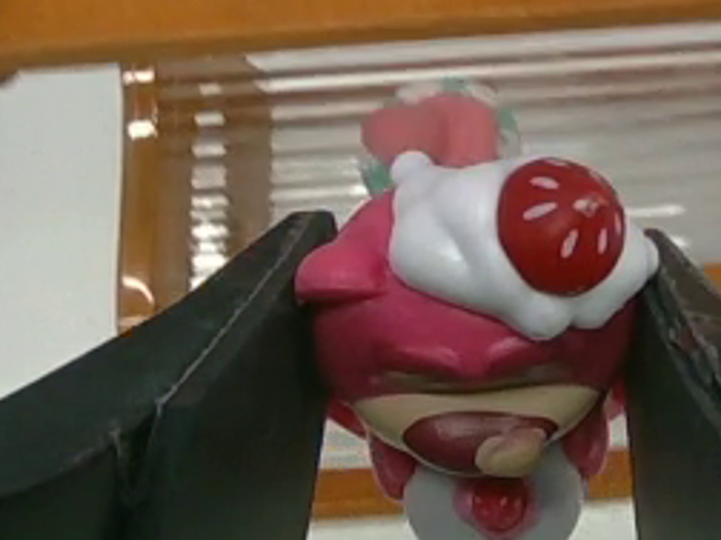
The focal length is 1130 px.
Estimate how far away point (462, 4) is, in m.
0.21
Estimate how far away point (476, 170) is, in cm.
12.1
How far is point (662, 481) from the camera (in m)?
0.11
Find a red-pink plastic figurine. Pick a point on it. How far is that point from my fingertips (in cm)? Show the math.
Where the fingertips would meet: pixel (476, 251), depth: about 14.9 cm
Red-pink plastic figurine: pixel (473, 295), depth: about 11.7 cm
Ahead = object depth - fingertip depth = 11.7 - 14.9 = -3.2 cm
Right of the fingertips: about 0.1 cm
Down from the fingertips: about 0.1 cm
Distance = sqrt(ahead^2 + right^2 + down^2) = sqrt((-3.2)^2 + 0.1^2 + 0.1^2) = 3.2 cm
